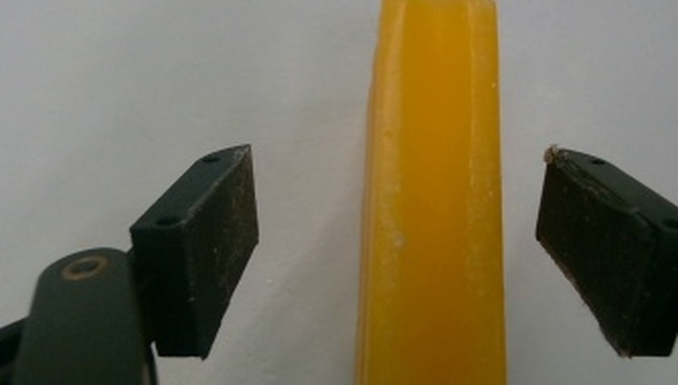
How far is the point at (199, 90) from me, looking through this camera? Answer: 0.180 meters
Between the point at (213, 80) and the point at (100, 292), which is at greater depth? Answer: the point at (213, 80)
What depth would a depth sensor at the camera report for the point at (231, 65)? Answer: 0.182 meters
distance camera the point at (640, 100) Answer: 0.175 meters
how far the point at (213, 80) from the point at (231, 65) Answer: 0.009 meters
